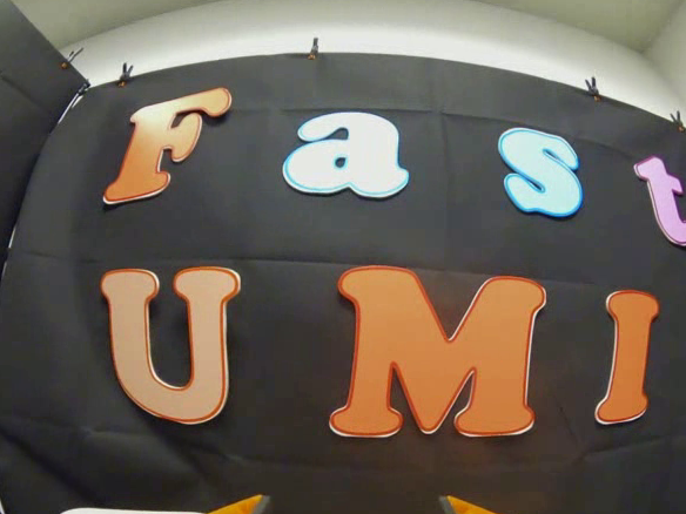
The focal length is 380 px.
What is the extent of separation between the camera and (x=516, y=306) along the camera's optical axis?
0.628m

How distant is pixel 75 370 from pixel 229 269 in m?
0.437

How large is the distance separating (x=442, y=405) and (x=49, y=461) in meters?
0.886

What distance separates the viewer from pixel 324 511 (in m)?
0.561

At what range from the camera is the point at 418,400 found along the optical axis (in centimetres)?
59.4

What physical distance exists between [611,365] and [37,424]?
1.280 metres

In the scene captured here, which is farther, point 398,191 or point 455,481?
point 398,191

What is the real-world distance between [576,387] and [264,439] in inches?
24.58

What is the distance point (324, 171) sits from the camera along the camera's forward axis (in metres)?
0.780

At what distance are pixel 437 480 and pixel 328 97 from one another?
1.001m

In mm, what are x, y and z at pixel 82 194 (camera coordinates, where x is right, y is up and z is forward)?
(-658, 217, 789)

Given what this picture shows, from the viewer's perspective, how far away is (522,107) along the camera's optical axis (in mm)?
831

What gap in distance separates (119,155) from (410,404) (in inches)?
38.28

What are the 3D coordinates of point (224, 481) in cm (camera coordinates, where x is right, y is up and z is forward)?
(-23.9, -48.7, 58.4)

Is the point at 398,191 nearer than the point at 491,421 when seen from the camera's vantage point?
No

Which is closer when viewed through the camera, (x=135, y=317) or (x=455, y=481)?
(x=455, y=481)

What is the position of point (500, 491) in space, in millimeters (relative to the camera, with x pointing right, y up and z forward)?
(316, -507, 553)

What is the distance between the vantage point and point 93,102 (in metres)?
0.920

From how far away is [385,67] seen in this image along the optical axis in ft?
2.989

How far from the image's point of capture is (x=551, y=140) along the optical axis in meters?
0.790

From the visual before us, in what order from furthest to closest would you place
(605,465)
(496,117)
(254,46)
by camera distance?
1. (254,46)
2. (496,117)
3. (605,465)

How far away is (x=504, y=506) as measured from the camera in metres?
0.544

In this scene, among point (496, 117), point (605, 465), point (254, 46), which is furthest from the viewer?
point (254, 46)
